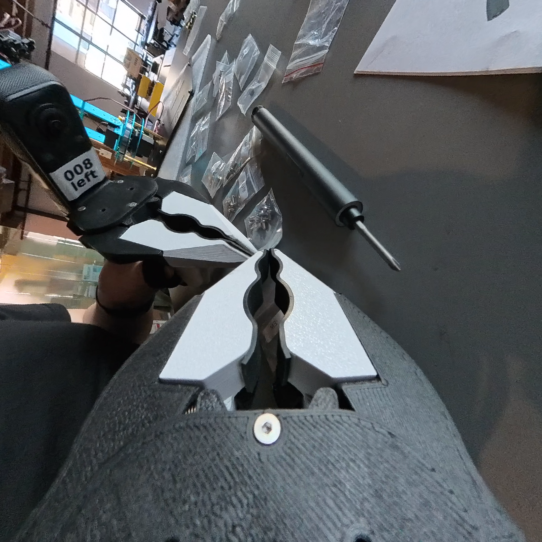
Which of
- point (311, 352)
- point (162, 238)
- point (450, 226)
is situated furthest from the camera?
point (162, 238)

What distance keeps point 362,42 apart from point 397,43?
31 millimetres

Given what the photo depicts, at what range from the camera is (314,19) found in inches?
7.25

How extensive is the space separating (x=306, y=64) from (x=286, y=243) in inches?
5.84

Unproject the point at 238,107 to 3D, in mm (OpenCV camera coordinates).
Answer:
(-37, -191, 266)

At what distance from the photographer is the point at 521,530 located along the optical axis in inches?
2.61

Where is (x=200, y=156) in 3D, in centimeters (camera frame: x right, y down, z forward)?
(-10.2, -16.6, 33.0)

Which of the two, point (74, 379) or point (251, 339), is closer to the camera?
point (251, 339)

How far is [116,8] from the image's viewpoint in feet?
15.801

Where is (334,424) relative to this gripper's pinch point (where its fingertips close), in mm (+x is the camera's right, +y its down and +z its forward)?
(16, 48, -102)

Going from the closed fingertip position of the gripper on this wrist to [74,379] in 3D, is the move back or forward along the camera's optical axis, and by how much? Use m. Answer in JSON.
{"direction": "forward", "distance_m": 0.036}

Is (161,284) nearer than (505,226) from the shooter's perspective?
No

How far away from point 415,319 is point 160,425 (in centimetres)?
9.8

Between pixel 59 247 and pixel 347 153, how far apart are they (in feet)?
14.251

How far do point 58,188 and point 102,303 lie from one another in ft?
0.416

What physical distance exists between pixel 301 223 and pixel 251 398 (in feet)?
0.414

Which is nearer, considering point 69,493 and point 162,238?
point 69,493

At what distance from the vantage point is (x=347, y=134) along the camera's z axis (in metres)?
0.140

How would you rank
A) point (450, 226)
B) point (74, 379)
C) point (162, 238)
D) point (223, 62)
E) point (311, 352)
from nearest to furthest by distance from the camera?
1. point (311, 352)
2. point (450, 226)
3. point (162, 238)
4. point (74, 379)
5. point (223, 62)

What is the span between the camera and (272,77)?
0.717 ft

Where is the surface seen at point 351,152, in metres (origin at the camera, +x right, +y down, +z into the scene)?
(0.048, -0.071, 0.135)

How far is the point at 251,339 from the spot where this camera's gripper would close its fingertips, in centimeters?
8.5

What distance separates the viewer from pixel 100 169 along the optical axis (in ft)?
0.635

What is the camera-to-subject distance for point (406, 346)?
96 millimetres

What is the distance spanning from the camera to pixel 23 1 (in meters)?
4.597

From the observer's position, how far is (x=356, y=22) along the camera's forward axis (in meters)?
0.151

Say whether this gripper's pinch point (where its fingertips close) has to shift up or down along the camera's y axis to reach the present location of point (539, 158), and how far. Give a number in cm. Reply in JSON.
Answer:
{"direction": "up", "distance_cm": 2.5}
